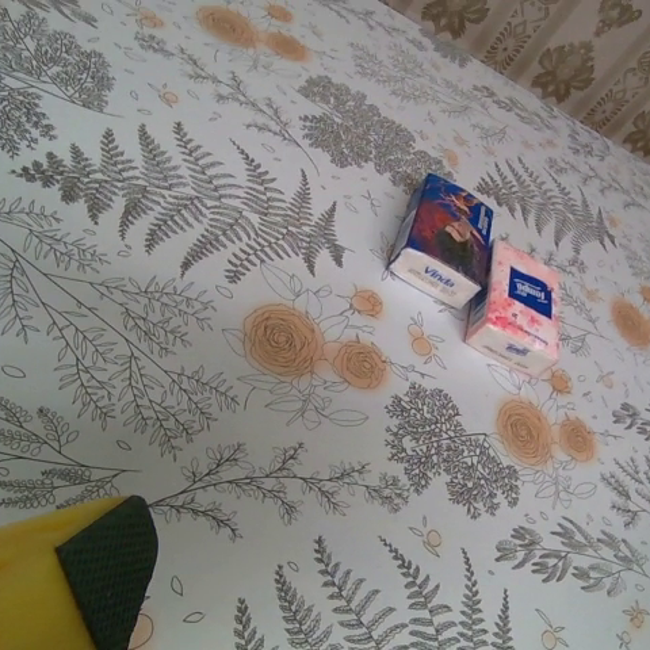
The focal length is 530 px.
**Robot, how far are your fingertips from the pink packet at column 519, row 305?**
23.3 cm.

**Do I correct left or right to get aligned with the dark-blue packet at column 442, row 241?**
Right.

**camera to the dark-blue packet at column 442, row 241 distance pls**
30.6 cm.

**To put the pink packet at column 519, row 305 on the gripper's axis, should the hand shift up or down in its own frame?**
Down.

